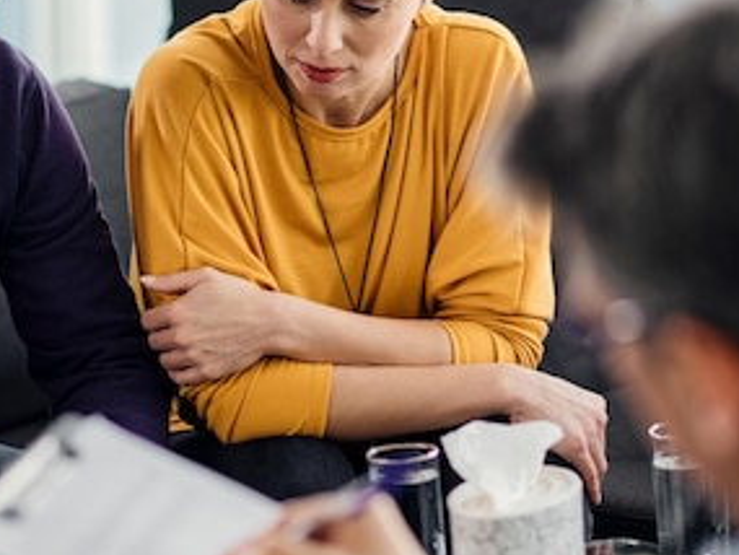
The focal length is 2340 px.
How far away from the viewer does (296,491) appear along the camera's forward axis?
2.31 meters

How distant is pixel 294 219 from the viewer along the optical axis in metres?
2.50

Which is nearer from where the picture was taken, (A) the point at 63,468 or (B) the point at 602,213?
(B) the point at 602,213

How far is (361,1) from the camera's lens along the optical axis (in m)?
2.36

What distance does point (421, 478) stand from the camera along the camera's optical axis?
205 cm

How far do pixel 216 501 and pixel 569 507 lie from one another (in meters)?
0.55

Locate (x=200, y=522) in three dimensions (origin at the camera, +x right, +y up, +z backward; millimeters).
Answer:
(-100, -145, -1376)

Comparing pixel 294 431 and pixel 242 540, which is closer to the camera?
pixel 242 540

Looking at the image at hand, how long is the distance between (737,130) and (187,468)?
0.56m

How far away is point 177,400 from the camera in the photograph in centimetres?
253

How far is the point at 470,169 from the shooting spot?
250 centimetres

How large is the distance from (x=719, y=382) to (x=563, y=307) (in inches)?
70.4

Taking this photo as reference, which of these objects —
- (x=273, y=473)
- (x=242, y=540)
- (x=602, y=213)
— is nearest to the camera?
(x=602, y=213)

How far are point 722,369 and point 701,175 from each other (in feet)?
0.29

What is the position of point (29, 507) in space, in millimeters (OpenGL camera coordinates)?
(-195, -132, -1333)

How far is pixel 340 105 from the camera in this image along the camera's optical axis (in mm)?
2498

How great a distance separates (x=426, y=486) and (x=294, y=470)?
0.29m

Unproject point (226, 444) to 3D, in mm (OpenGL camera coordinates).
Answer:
(-146, -172, -2394)

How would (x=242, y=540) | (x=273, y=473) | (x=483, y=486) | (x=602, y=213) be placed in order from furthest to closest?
(x=273, y=473), (x=483, y=486), (x=242, y=540), (x=602, y=213)

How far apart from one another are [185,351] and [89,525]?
41.0 inches

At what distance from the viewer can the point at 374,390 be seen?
2367 mm

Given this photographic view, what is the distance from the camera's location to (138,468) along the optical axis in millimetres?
1418
